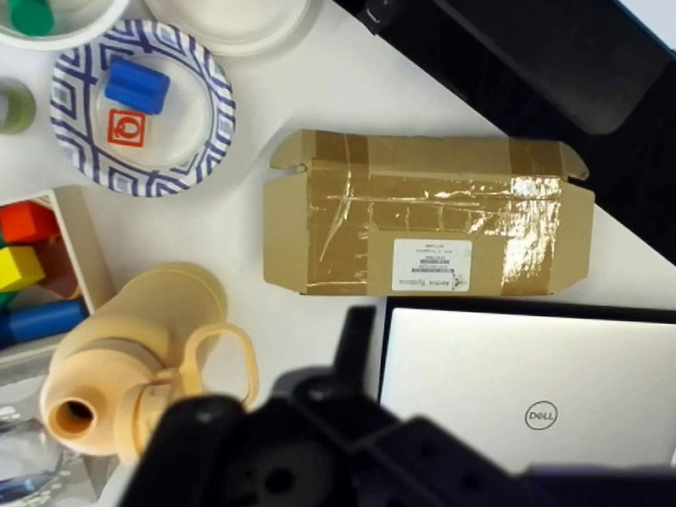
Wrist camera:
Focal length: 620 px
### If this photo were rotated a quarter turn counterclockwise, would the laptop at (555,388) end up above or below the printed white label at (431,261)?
Above.

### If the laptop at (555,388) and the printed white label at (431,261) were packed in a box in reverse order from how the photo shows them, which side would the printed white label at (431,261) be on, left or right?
Right.

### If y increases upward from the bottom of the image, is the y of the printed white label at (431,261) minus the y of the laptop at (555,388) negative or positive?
Positive.

